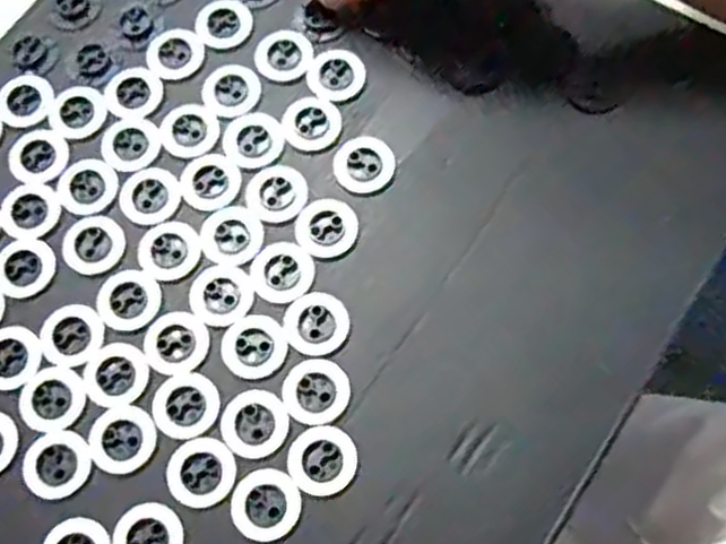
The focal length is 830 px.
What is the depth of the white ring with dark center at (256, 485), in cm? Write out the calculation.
Endpoints: (267, 468), (267, 543)
Real size: about 3.1 cm
Apparent size = 543 - 468 = 75 px
Distance = focal length * real size / apparent size = 830 * 3.1 / 75 = 34.3 cm
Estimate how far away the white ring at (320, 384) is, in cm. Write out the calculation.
Endpoints: (281, 392), (351, 392)
Real size: about 3.0 cm
Apparent size = 351 - 281 = 70 px
Distance = focal length * real size / apparent size = 830 * 3.0 / 70 = 35.6 cm
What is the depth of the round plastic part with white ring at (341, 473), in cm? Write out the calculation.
Endpoints: (286, 462), (358, 462)
Real size: about 3.0 cm
Apparent size = 358 - 286 = 72 px
Distance = focal length * real size / apparent size = 830 * 3.0 / 72 = 34.6 cm
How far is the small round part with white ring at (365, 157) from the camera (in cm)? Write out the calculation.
Endpoints: (332, 165), (396, 165)
Real size: about 3.0 cm
Apparent size = 396 - 332 = 64 px
Distance = focal length * real size / apparent size = 830 * 3.0 / 64 = 38.9 cm
